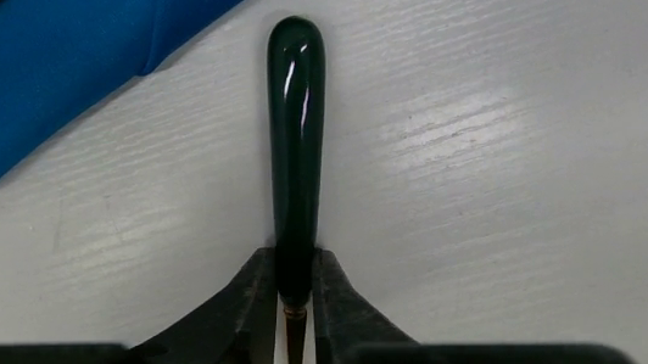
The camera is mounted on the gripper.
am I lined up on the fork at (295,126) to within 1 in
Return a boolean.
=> false
